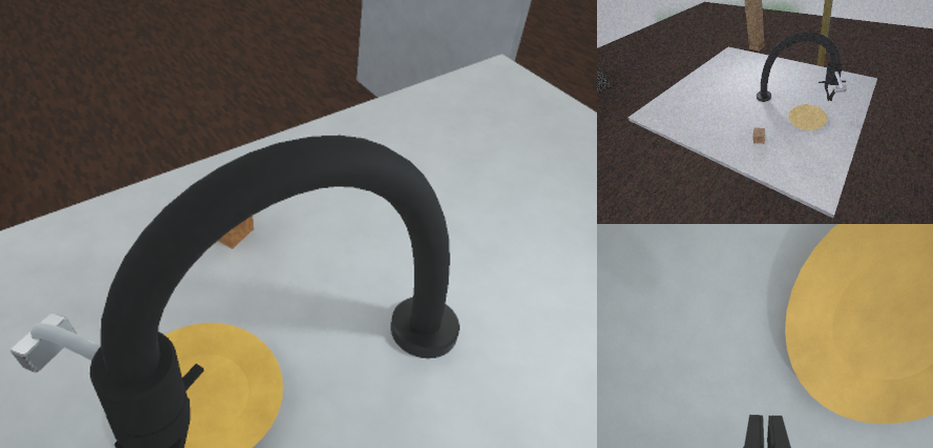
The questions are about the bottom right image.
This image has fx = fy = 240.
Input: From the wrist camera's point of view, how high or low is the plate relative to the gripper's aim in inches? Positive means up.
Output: 2.6
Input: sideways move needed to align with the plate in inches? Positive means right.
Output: 4.7
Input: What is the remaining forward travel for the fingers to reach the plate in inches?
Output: 2.7
